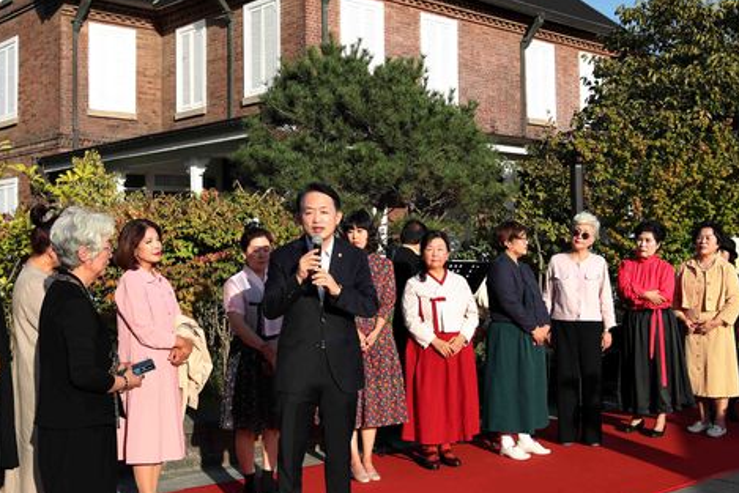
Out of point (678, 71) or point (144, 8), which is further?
point (144, 8)

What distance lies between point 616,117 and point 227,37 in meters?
9.96

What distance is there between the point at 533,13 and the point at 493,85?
201 centimetres

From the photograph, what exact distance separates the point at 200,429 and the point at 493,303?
247cm

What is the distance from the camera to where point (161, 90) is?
22677 millimetres

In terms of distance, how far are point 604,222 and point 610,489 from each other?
6.50 meters

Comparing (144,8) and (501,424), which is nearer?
(501,424)

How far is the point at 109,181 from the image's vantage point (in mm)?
10582

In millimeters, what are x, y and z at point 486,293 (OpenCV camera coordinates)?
(1000, 405, 8337)

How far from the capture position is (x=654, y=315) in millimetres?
8227

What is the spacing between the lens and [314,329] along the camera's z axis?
5081 millimetres

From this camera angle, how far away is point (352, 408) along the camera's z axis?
521cm

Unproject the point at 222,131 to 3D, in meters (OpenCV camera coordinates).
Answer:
(-2.64, -2.07, 17.36)

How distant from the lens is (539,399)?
761cm

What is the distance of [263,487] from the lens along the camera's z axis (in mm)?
6368

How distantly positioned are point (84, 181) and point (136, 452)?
17.7 feet

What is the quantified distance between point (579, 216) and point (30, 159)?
1709 cm

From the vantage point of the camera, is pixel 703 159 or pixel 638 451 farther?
pixel 703 159

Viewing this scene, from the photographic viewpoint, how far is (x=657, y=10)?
54.8 feet

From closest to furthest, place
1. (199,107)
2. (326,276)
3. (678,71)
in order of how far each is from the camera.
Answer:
(326,276) < (678,71) < (199,107)

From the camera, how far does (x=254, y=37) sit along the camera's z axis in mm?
19823

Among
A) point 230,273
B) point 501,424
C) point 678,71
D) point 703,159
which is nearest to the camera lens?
point 501,424

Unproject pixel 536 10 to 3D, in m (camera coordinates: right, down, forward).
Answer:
(3.86, -5.46, 22.32)
